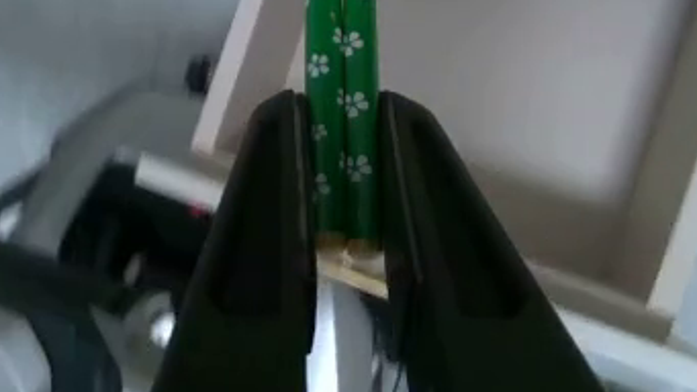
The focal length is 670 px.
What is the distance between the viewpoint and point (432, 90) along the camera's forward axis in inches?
24.51

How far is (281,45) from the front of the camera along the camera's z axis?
22.53 inches

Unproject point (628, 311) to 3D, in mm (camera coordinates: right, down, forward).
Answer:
(181, 74, 457)

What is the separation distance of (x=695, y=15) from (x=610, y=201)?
0.173 metres

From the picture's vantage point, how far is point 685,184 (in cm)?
48.2

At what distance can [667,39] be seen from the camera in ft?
1.955

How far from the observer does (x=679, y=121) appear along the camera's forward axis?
0.538 m

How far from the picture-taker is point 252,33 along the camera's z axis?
1.646ft

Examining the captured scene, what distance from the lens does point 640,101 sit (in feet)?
1.980

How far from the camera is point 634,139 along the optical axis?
60.3 centimetres

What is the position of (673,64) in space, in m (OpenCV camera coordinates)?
(0.280, -0.115, 0.589)

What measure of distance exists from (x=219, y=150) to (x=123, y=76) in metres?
0.632

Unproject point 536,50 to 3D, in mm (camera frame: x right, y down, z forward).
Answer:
(170, -133, 609)

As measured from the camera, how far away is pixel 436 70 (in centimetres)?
62.5
